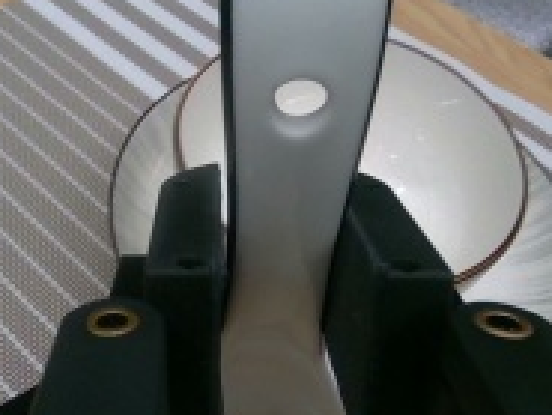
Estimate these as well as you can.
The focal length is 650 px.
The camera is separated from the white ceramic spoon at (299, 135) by 0.082 m.
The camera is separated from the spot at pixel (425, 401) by 0.082 m.
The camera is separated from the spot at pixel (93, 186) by 0.276 m.
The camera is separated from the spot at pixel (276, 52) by 0.077 m.
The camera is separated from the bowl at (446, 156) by 0.233 m.
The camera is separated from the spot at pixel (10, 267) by 0.245 m.
